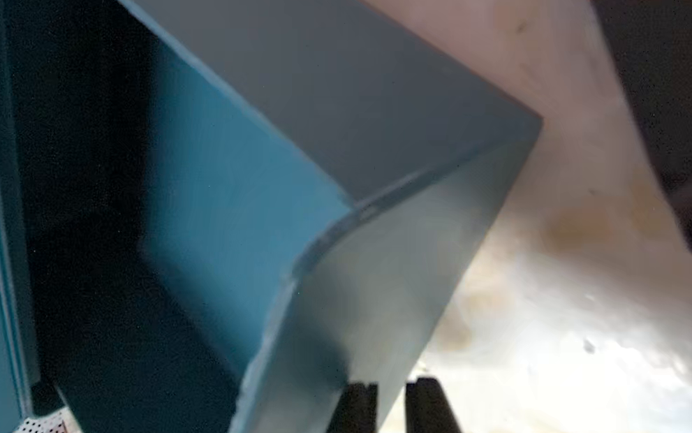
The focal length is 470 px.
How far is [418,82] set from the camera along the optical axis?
0.096 m

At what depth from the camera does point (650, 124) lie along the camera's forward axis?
0.243 feet

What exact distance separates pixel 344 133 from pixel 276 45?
0.087ft

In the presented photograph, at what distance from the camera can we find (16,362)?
18.4 cm

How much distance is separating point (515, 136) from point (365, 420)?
57 millimetres

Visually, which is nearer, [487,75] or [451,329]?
[487,75]

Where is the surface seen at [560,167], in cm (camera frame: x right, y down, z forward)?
(4.8, -1.0, 10.1)

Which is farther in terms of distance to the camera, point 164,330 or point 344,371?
point 164,330

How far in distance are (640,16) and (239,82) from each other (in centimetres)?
6.7

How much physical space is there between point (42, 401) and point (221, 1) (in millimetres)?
188

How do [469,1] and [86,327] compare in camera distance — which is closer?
[469,1]

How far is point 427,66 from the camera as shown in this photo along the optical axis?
0.104 meters

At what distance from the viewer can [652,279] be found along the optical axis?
0.311 feet

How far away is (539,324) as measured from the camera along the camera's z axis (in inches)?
4.64

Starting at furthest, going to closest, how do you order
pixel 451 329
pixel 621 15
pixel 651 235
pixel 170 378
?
pixel 170 378 → pixel 451 329 → pixel 651 235 → pixel 621 15

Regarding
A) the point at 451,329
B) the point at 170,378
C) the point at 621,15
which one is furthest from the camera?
the point at 170,378

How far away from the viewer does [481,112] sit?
9.5 centimetres

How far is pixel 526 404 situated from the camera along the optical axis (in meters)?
0.128

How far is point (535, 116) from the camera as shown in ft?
0.328

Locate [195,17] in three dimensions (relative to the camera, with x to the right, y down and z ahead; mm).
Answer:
(-28, -35, 86)

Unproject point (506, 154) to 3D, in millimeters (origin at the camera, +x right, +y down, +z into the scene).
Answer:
(33, -12, 93)

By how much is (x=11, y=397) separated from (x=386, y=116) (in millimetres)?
187

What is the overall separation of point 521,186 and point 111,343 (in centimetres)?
20.2
